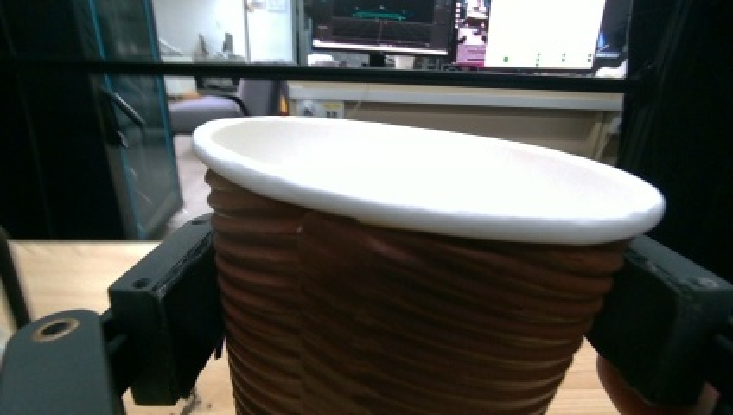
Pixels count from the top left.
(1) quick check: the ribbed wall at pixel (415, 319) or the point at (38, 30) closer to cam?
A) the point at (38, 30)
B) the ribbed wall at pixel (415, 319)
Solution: B
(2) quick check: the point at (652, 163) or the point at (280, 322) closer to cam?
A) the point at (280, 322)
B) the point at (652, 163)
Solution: A
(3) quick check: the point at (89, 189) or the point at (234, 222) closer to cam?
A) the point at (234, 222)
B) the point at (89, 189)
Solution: A
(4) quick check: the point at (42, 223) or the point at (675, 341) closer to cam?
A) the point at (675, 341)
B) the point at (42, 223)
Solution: A
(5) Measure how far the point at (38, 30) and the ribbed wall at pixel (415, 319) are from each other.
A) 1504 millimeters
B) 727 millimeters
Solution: A
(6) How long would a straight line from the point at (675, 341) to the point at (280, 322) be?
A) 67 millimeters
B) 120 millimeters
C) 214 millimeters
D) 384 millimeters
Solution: A
